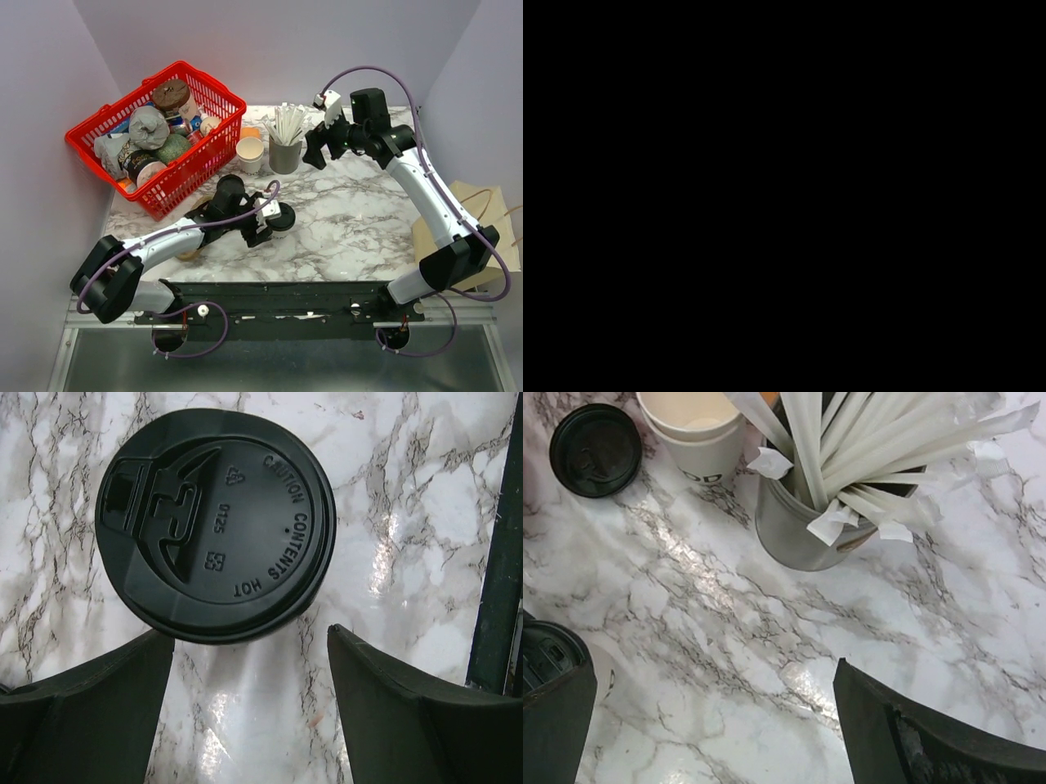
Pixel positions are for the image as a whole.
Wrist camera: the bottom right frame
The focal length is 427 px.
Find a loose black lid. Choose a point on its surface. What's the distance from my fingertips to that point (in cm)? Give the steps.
Where the fingertips would meet: pixel (713, 674), depth ≈ 14.9 cm
Loose black lid: pixel (594, 451), depth ≈ 42.2 cm
Ahead = object depth - fingertip depth = 42.2 - 14.9 = 27.3 cm
Right of the fingertips ≈ -12.9 cm
Down from the fingertips ≈ -18.7 cm
Straight-line distance = √(ahead² + right² + down²) = √(27.3² + (-12.9)² + (-18.7)²) = 35.5 cm
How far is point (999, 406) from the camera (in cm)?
20.9
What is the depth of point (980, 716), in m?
0.401
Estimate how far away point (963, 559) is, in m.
0.415
